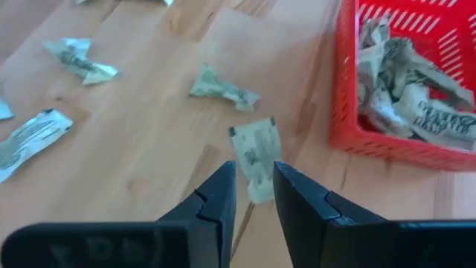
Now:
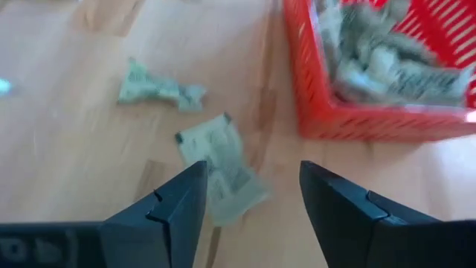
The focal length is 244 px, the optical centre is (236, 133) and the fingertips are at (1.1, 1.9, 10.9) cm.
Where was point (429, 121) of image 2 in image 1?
[439, 154]
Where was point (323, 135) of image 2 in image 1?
[348, 150]
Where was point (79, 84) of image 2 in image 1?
[161, 77]
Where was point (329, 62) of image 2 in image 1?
[366, 88]
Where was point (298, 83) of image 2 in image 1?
[336, 102]
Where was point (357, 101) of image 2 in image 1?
[382, 127]
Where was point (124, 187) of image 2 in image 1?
[186, 164]
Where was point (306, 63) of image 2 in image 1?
[345, 88]
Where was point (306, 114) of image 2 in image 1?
[337, 130]
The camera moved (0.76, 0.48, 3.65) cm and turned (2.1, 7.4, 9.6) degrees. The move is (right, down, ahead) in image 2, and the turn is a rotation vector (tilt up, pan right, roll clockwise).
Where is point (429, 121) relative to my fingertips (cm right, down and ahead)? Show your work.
In image 1: (439, 154)
Lens distortion: small
With the camera's turn undone = (439, 154) rotated by (-2.1, -7.4, -9.6) degrees = (392, 132)
Disparity in x = 392 − 429 = -37 px
Pixels from centre = 392 − 236 = 156 px
Depth = (focal length × move right − pixels from centre × move ahead) ÷ disparity = (244 × 0.76 − 156 × 3.65) ÷ (-37) = (185.44 − 569.4) ÷ (-37) = -383.96 ÷ (-37) = 10.4 cm
Right of the camera ≈ 8.4 cm
Down from the camera ≈ -0.5 cm
From the fingertips = (right, down, depth) − fingertips = (8.4, -0.5, 10.4) − (1.1, 1.9, 10.9) = (7.3, -2.4, -0.5) cm
Would the fingertips close on that exact spot? no
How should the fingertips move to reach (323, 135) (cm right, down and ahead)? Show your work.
In image 1: (348, 150)
Lens distortion: small
With the camera's turn undone = (348, 150) rotated by (-2.1, -7.4, -9.6) degrees = (314, 142)
Disparity in x = 314 − 323 = -9 px, too small to triangulate
Depth ≈ 14.0 cm
Right of the camera = (x − centre x) × depth ÷ focal length = (323 − 236) × 14.0 ÷ 244 = 5.0 cm
Down from the camera = (y − centre y) × depth ÷ focal length = (135 − 133) × 14.0 ÷ 244 = 0.1 cm
From the fingertips = (right, down, depth) − fingertips = (5.0, 0.1, 14.0) − (1.1, 1.9, 10.9) = (3.9, -1.8, 3.1) cm
Would the fingertips close on that exact spot? no
